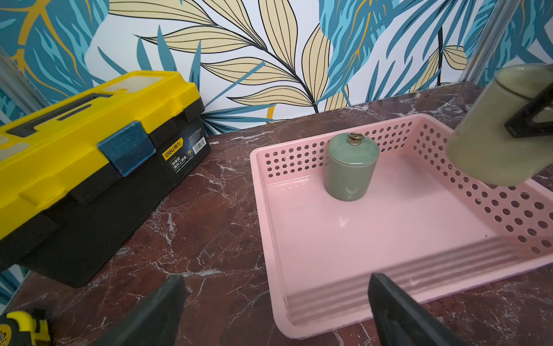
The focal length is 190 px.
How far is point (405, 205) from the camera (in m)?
0.325
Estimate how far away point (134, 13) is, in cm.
39.3
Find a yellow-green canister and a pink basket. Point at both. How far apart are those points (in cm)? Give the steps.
Yellow-green canister: at (352, 150), depth: about 29.8 cm
Pink basket: at (450, 234), depth: about 28.5 cm
Gap in the image plane: about 18.3 cm
Depth gap = 29.8 - 28.5 = 1.3 cm
Straight-line distance = sqrt(gap in the image plane^2 + depth gap^2) = sqrt(18.3^2 + 1.3^2) = 18.3 cm
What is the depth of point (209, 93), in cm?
51.4
